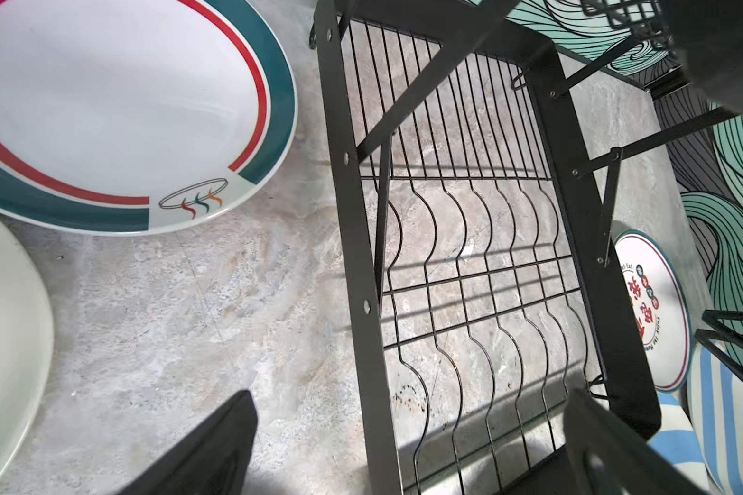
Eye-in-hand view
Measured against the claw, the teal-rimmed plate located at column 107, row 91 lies left.
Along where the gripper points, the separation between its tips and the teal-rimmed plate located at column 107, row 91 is 156mm.
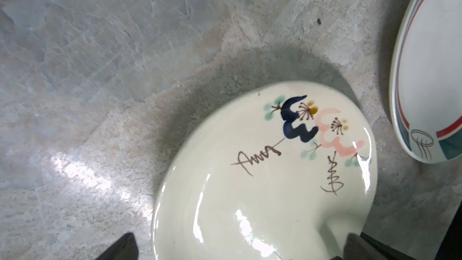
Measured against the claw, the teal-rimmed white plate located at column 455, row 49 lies right.
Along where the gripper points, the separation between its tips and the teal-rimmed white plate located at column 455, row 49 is 171mm.
